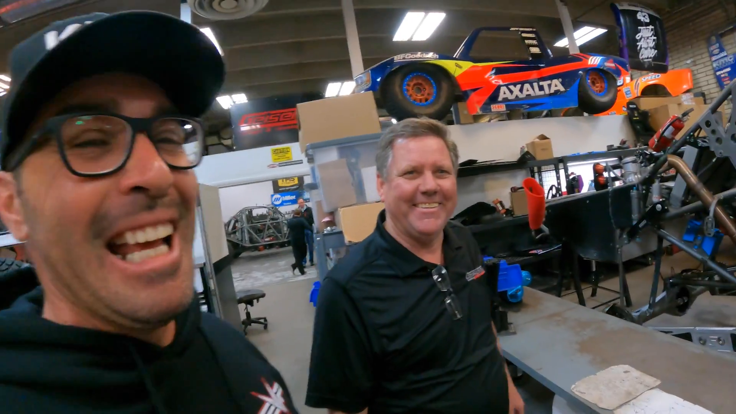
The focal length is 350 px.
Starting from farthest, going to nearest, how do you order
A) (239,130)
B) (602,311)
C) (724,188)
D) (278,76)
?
(278,76), (239,130), (602,311), (724,188)

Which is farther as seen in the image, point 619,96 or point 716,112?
point 619,96

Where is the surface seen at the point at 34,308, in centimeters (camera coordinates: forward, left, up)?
(54, 51, -15)

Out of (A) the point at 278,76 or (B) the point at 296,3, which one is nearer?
(B) the point at 296,3

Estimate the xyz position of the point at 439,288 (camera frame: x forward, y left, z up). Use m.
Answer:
(1.17, -0.24, -0.27)

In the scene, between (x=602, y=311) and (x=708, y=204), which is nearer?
(x=708, y=204)

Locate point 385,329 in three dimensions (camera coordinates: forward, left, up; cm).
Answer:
(107, -5, -37)

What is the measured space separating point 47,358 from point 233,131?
8.14 meters

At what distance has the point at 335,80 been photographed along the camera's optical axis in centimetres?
1004

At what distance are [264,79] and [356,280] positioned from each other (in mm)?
9417

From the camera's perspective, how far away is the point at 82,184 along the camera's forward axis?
1.61 feet

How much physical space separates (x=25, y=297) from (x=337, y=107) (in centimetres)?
251

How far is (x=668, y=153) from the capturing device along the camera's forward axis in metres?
2.39

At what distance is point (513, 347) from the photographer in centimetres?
189

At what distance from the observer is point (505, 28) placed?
4809mm

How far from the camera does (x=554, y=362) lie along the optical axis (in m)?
1.68

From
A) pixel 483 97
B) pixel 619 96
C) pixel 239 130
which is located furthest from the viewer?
pixel 239 130

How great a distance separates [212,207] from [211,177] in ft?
8.38

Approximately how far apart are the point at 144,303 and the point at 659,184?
3194 mm

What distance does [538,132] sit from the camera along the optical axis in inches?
203

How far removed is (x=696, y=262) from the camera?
4.26 meters

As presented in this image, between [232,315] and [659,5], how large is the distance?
36.5 feet

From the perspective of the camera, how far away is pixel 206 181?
18.2 ft
